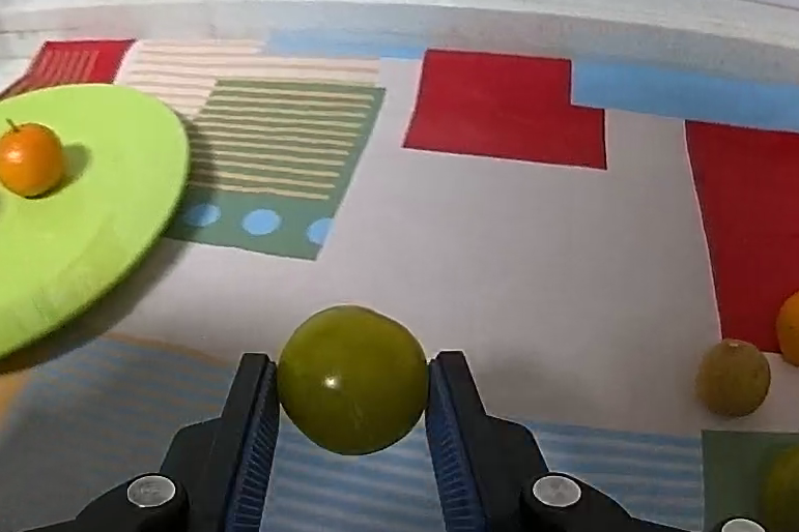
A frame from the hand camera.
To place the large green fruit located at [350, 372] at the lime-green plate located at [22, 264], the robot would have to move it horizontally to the left in the image.
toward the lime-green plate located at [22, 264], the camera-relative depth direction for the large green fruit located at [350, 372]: farther
